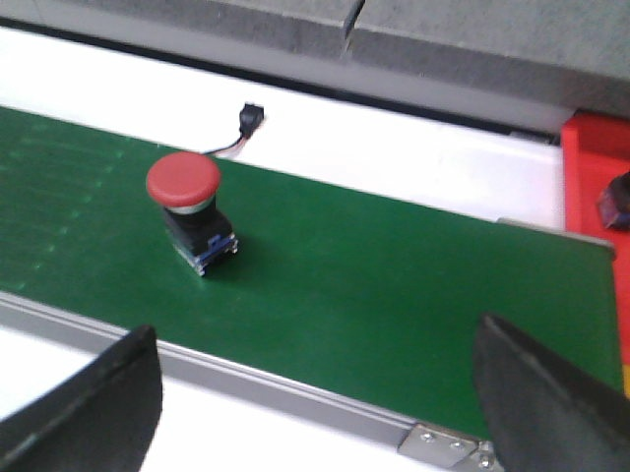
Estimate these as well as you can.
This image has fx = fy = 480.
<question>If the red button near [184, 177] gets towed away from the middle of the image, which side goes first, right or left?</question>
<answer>Left</answer>
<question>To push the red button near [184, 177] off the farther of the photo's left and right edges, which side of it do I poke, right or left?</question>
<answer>Left</answer>
